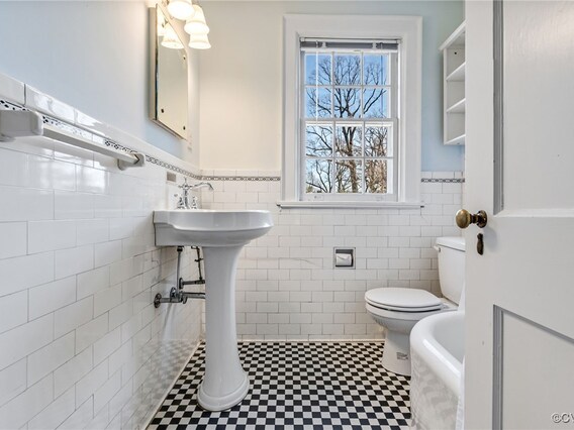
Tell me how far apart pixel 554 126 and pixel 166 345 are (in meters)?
1.66

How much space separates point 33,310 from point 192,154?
1403 mm

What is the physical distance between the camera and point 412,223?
2069 mm

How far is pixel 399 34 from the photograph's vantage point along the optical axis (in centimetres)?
206

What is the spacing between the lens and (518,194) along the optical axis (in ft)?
1.72

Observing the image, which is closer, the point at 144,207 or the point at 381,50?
the point at 144,207

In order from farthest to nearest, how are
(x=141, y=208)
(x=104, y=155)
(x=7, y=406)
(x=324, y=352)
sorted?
(x=324, y=352)
(x=141, y=208)
(x=104, y=155)
(x=7, y=406)

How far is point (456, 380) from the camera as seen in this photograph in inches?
31.4

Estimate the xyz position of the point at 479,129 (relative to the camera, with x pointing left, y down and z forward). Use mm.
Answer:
(-415, -184, 624)

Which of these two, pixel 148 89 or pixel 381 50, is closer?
pixel 148 89

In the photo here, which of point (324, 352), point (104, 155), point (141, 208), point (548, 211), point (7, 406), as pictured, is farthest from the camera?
point (324, 352)

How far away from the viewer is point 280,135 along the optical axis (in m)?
2.10

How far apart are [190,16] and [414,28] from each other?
153 cm

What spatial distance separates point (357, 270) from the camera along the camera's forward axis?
2071 mm

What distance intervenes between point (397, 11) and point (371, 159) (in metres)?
1.05

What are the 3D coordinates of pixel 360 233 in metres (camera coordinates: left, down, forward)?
(-0.52, 0.13, 2.07)

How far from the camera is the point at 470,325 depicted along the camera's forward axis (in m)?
0.66

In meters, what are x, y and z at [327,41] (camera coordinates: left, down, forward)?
(-0.30, -1.26, 2.12)

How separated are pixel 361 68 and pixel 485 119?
1808 mm

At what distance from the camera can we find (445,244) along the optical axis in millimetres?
1838

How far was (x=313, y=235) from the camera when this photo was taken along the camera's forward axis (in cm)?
207

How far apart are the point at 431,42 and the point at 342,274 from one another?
1.77 meters
